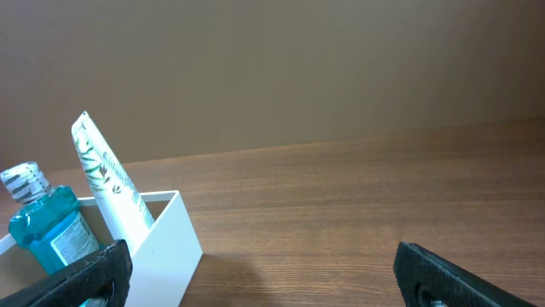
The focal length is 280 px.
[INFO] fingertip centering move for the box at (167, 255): Left: 10.8 cm / down: 14.5 cm
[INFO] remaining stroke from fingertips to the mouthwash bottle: 15.3 cm
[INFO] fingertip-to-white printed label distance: 31.6 cm
